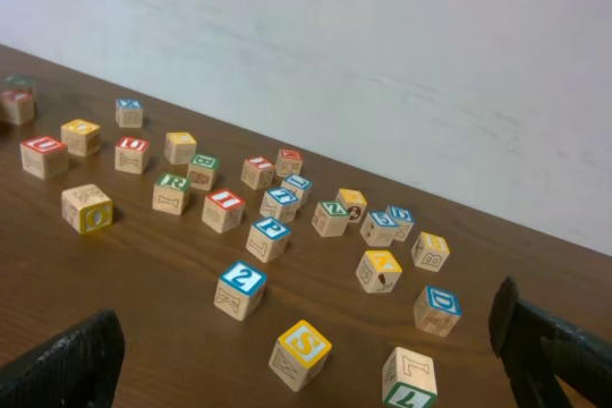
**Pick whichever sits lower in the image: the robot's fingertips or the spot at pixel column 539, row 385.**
The spot at pixel column 539, row 385

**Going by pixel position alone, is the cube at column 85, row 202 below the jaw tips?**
No

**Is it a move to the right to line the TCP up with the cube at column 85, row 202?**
No

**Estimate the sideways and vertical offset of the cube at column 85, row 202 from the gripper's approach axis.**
Left 0.187 meters and down 0.060 meters

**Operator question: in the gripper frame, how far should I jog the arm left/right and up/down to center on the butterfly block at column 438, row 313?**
Right 0.123 meters and down 0.158 meters

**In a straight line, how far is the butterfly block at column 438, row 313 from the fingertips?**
Around 0.276 meters

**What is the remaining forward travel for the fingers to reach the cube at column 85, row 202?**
Around 0.215 meters

